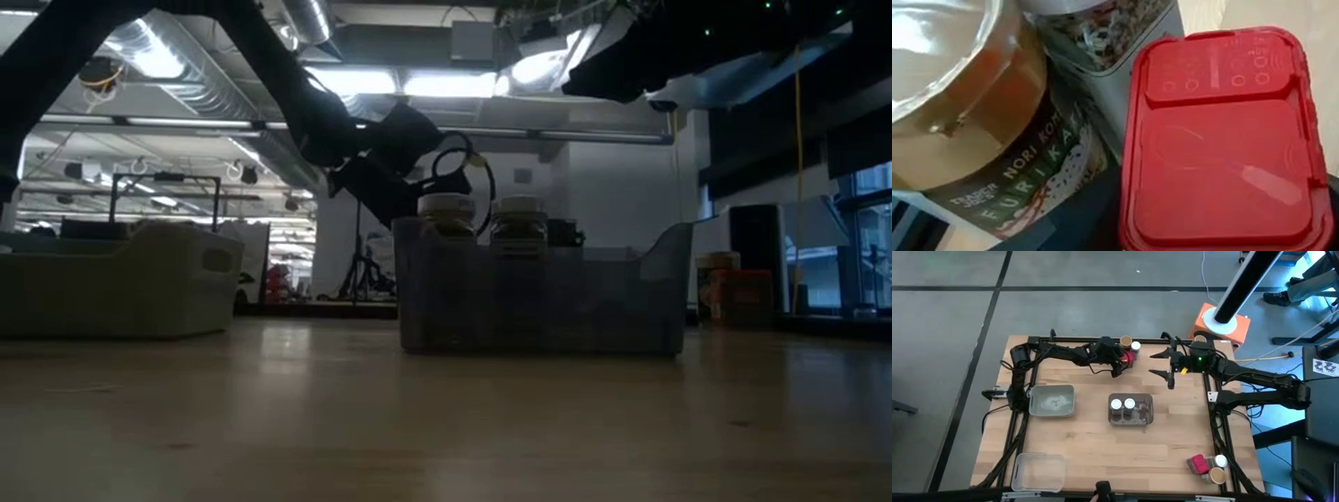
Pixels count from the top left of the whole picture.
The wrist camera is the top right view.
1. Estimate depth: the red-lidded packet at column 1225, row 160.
~9.2 centimeters
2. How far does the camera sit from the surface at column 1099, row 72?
~12.6 centimeters
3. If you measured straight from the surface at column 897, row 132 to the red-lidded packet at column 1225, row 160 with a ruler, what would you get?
~7.0 centimeters
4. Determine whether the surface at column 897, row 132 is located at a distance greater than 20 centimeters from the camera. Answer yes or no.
no
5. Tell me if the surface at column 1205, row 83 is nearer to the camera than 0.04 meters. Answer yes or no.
no
